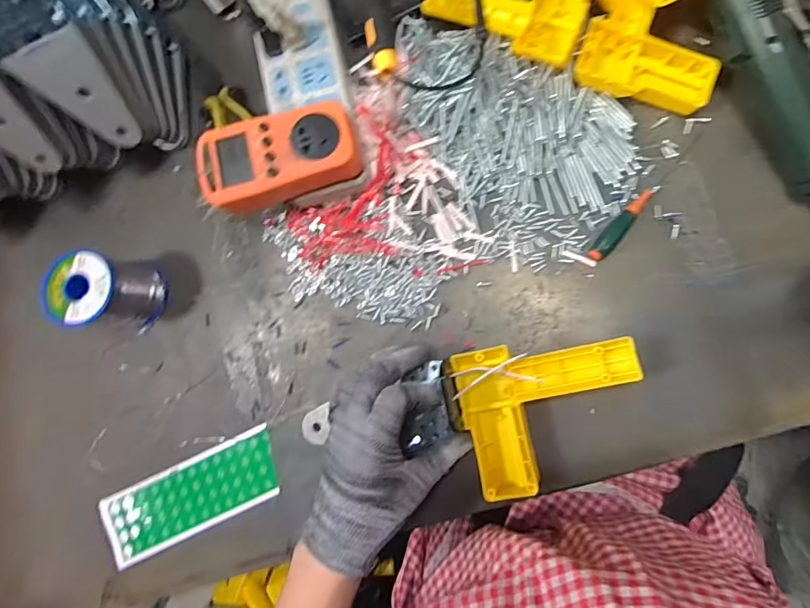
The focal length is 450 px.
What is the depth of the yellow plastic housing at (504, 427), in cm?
36.3
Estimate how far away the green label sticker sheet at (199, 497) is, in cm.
40.5
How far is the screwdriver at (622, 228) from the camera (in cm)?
39.0
